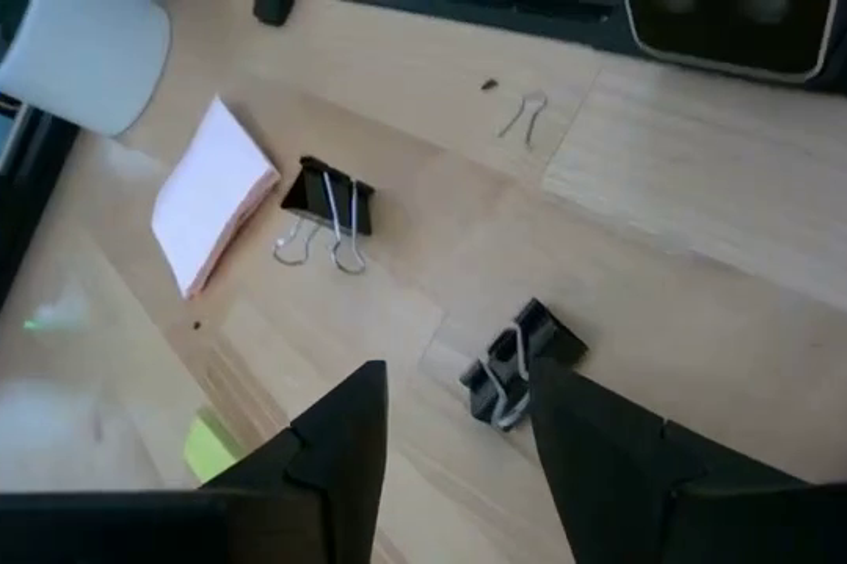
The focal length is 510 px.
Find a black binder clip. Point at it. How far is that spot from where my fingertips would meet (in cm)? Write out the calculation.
Where the fingertips would meet: pixel (454, 376), depth ≈ 11.0 cm
Black binder clip: pixel (328, 196), depth ≈ 16.8 cm
Forward = object depth − fingertip depth = 16.8 − 11.0 = 5.8 cm
Right of the fingertips ≈ -3.6 cm
Down from the fingertips ≈ -4.9 cm
Total distance = √(forward² + right² + down²) = √(5.8² + (-3.6)² + (-4.9)²) = 8.4 cm
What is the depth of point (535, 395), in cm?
10.0
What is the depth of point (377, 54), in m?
0.196
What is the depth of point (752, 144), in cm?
11.6
